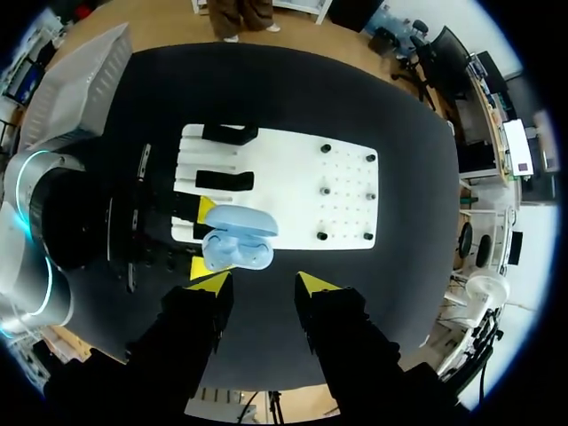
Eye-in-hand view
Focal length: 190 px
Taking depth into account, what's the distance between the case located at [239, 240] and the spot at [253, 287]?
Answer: About 14.7 cm, straight-line.
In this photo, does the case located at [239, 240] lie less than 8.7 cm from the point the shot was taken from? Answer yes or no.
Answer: No.
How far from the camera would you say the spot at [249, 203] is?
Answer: About 23.5 cm from the camera.
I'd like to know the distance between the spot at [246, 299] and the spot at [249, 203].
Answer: They're about 13.5 cm apart.
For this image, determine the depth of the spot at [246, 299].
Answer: I'd estimate 24.1 cm.
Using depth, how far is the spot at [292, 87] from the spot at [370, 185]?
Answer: That's roughly 19.6 cm.
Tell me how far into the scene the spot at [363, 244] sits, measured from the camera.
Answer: That's 26.1 cm.
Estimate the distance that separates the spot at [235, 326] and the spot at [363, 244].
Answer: Straight line: 23.1 cm.
